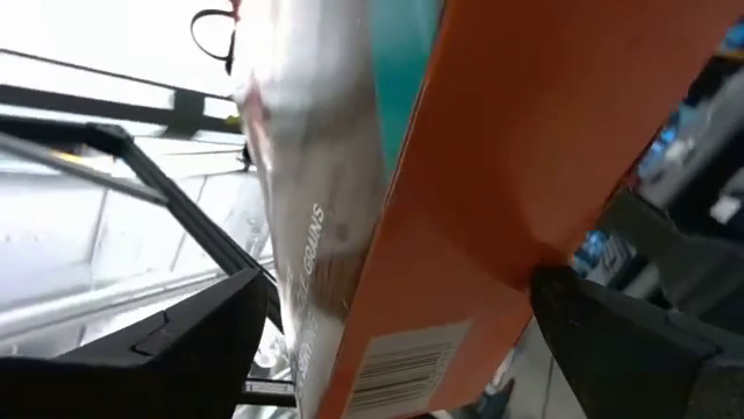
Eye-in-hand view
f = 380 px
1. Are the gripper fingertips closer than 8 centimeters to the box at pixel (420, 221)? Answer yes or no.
Yes
